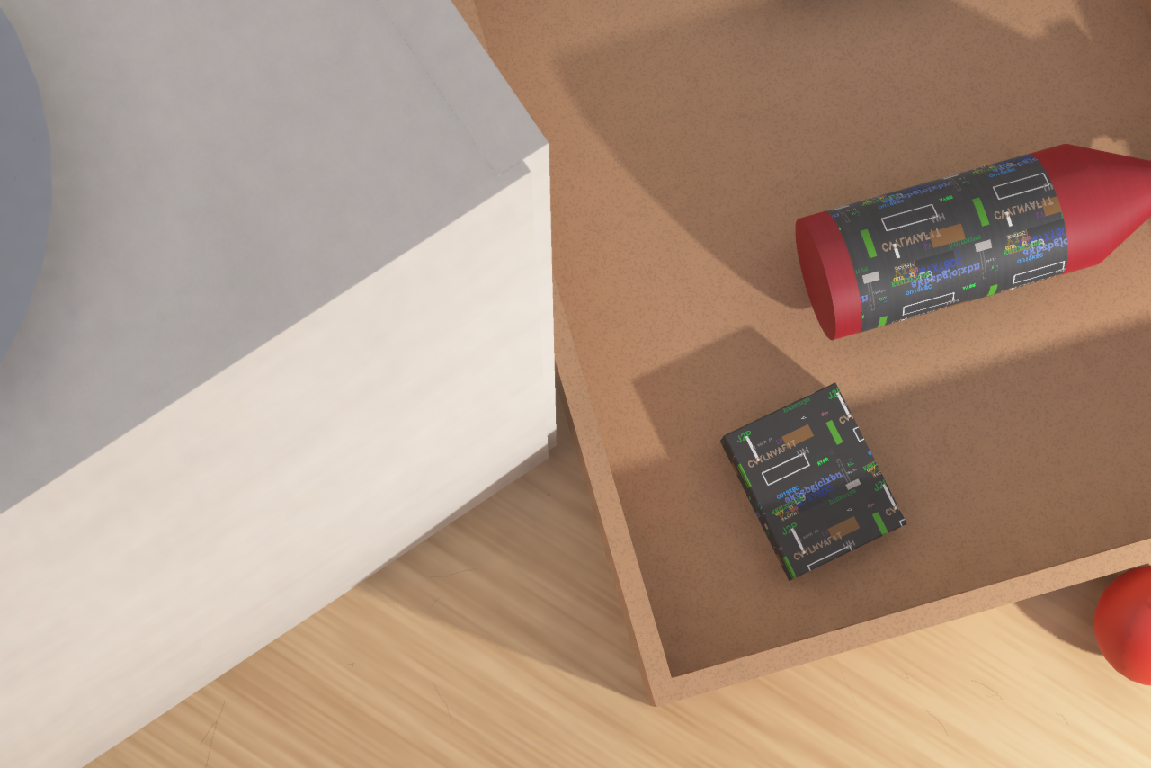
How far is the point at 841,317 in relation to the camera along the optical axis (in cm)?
103.6

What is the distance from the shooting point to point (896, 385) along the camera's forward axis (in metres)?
1.087

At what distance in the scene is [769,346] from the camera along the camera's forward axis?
1.090 meters

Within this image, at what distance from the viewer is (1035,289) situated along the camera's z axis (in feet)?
3.596

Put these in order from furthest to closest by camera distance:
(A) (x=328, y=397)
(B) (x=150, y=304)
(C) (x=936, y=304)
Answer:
(C) (x=936, y=304) > (A) (x=328, y=397) > (B) (x=150, y=304)

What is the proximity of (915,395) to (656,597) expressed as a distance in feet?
0.607

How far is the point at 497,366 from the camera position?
2.313 ft

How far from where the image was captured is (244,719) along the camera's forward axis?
1059mm

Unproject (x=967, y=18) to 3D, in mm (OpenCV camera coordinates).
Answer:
(227, -212, 1121)

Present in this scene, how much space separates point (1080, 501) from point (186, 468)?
665 millimetres

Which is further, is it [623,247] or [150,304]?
[623,247]

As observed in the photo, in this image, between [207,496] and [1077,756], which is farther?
[1077,756]

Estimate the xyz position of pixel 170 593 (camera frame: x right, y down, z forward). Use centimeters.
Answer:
(-15.0, 7.7, 71.5)

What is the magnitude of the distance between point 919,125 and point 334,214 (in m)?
0.693

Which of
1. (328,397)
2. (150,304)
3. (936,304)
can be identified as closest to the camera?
(150,304)

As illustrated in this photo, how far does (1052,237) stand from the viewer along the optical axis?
1.035 meters

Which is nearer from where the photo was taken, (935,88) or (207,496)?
(207,496)

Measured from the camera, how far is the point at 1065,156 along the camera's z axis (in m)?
1.046

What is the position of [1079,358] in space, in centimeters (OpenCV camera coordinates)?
(28.4, -1.4, 109.0)

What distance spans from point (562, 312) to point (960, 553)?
0.263m

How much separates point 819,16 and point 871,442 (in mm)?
250

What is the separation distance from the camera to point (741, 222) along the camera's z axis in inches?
43.35

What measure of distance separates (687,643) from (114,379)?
0.637 metres
